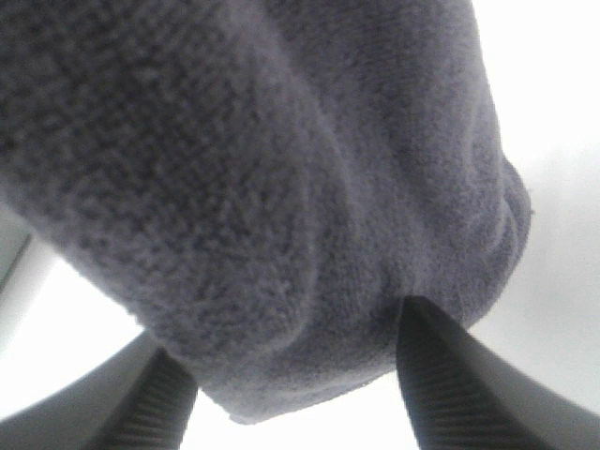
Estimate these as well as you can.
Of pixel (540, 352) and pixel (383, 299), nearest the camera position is pixel (383, 299).
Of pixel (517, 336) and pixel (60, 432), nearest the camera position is pixel (60, 432).
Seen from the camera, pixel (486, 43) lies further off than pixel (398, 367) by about 0.170 m.
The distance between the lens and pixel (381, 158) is 0.108 m.
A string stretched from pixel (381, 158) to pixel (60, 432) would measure 0.080 m.
